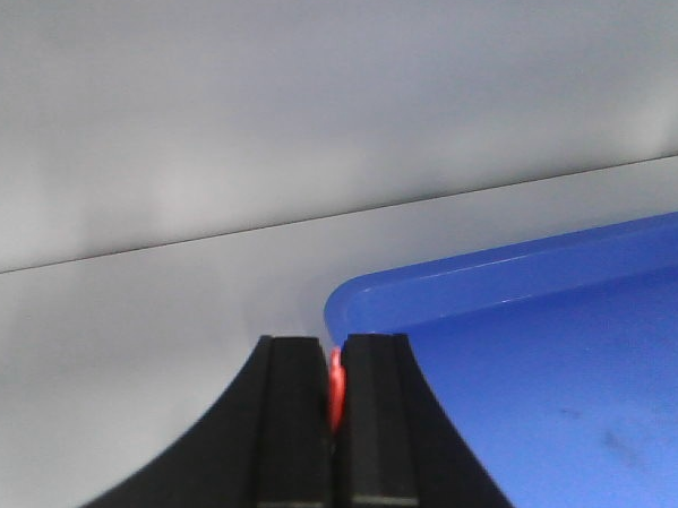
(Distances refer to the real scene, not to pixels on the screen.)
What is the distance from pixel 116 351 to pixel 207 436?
296mm

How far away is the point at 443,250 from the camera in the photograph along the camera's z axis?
425mm

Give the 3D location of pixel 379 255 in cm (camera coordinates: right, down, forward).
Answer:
(3.1, 0.1, 42.3)

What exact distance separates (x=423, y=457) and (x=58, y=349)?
13.00 inches

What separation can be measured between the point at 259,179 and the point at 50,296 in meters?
0.171

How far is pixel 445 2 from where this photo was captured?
0.405 metres

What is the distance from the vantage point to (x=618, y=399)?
0.310m

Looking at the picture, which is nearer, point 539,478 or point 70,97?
point 539,478

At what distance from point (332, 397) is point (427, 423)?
0.016 m

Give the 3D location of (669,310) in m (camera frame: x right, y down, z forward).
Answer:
(0.212, 0.036, 0.365)

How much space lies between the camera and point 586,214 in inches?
18.28

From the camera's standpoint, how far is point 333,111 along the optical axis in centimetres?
42.6

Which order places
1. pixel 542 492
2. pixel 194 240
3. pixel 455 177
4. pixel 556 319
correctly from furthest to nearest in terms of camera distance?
pixel 455 177 → pixel 194 240 → pixel 556 319 → pixel 542 492

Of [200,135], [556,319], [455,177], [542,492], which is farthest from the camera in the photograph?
[455,177]

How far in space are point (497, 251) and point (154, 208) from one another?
254 mm

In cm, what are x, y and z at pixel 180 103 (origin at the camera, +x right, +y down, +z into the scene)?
(-11.1, -10.6, 38.8)

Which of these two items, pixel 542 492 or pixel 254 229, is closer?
pixel 542 492

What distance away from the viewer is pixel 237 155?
16.64 inches

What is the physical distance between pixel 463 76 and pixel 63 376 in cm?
35.5

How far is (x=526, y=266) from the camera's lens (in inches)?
14.63

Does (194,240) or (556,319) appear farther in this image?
(194,240)

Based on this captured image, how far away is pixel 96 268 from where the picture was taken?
16.37 inches

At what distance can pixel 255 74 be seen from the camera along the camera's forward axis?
39.2cm
